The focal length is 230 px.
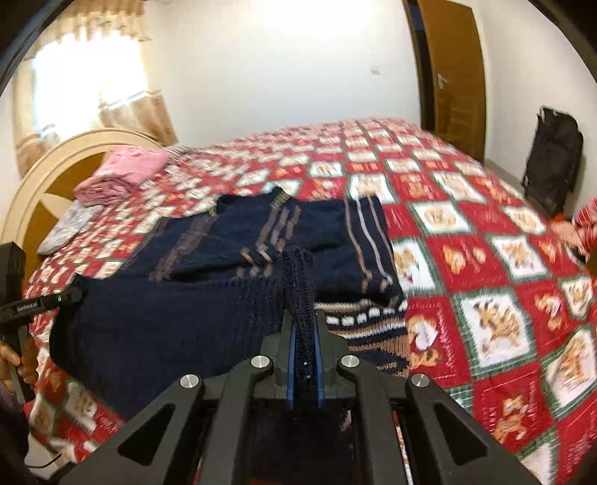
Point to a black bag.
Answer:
(552, 156)

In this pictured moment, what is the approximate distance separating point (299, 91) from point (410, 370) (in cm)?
228.5

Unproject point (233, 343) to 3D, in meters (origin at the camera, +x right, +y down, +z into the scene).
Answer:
(-0.039, 0.049, 0.121)

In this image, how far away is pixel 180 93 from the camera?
5.407ft

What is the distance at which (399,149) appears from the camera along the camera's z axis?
1.930 feet

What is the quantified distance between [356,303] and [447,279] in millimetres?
109

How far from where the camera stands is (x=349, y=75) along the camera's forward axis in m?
1.624

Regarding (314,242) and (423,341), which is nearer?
(423,341)

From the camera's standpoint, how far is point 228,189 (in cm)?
55.2

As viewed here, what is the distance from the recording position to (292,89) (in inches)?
67.98

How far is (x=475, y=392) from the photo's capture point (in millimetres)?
125

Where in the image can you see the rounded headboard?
(49, 175)

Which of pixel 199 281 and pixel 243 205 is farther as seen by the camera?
pixel 243 205

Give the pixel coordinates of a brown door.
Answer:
(452, 74)

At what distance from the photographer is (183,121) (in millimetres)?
1803

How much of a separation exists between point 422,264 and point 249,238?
0.221 m

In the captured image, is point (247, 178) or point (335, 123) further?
point (335, 123)

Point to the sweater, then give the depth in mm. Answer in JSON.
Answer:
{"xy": [261, 231], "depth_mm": 313}

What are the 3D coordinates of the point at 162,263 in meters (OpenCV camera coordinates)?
(-0.208, 0.009, 0.301)

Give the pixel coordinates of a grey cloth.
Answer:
[67,228]

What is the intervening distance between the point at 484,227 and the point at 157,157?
1626mm

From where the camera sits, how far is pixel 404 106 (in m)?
1.754

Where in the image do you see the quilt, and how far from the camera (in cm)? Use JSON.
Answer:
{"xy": [466, 261], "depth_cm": 22.2}
